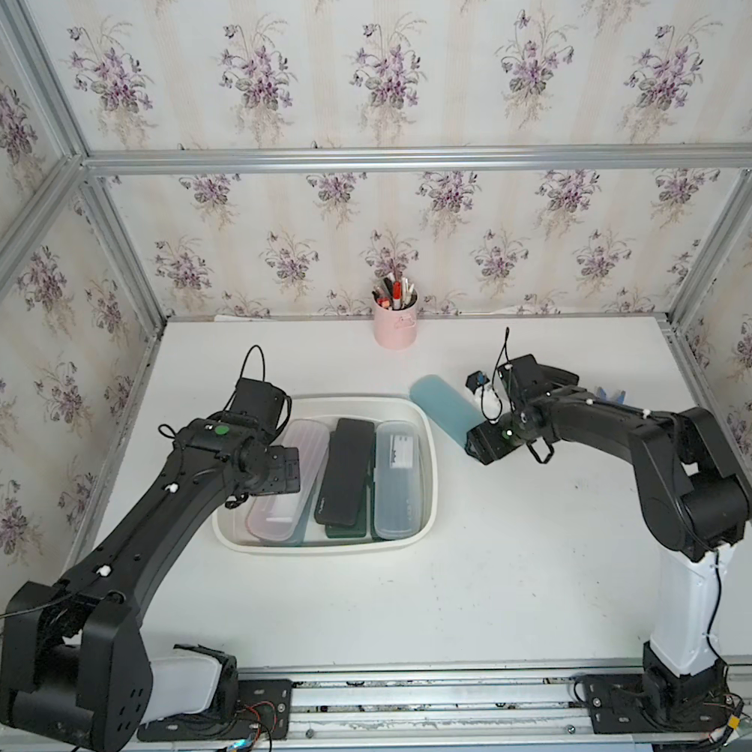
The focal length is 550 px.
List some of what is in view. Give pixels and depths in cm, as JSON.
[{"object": "black pencil case", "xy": [348, 456], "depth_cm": 95.5}, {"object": "aluminium rail base", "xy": [355, 729], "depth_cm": 73.4}]
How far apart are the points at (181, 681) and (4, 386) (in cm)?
51.8
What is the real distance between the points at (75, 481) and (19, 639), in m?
0.63
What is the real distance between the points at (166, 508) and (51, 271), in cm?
62.3
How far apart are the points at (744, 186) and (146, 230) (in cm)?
113.5
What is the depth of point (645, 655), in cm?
69.2
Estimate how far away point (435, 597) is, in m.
0.84
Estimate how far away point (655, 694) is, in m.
0.66
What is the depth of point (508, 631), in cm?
81.5
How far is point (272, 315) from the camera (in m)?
1.25
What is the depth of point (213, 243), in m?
1.11
